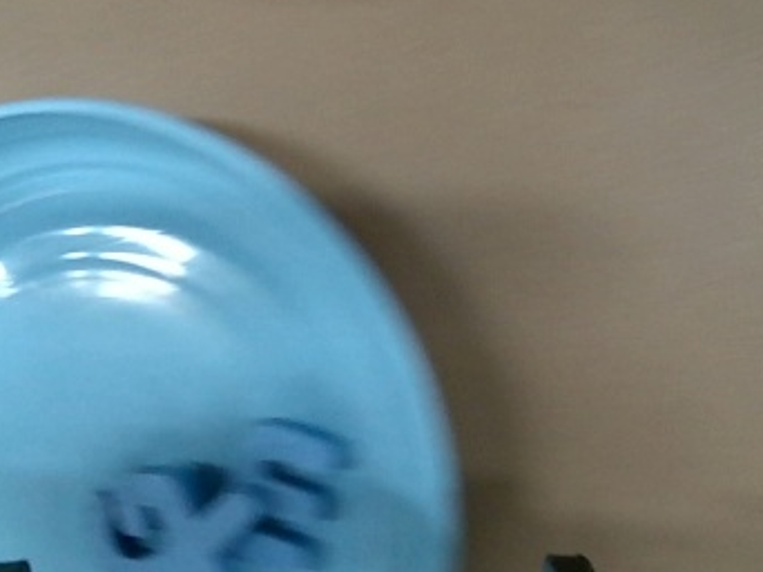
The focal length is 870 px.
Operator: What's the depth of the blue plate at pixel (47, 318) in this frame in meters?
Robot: 0.237 metres.
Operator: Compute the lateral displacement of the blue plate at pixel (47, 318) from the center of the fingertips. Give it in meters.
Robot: 0.071 metres to the left.
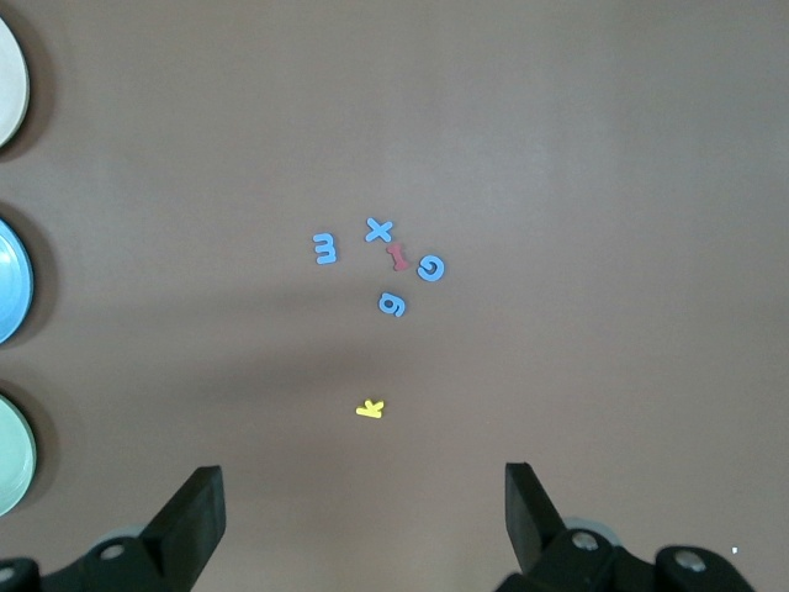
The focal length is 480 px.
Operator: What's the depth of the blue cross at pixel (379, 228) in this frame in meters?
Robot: 0.583 metres.
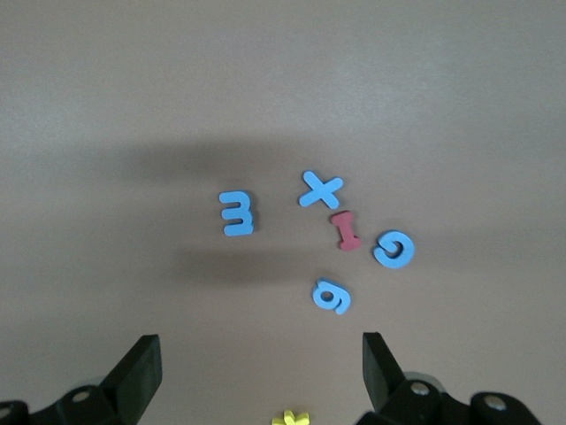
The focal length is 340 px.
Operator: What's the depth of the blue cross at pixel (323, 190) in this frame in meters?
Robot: 0.270 metres.
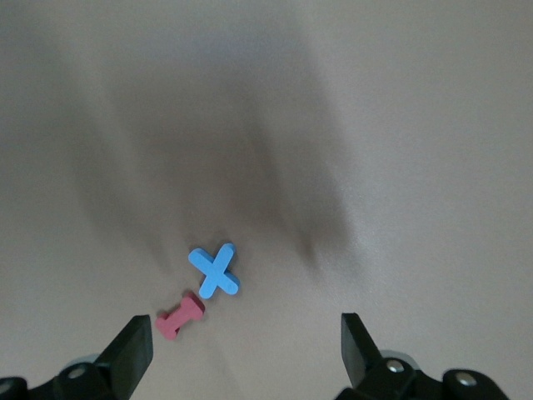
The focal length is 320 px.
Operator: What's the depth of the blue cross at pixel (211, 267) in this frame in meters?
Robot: 0.201 metres.
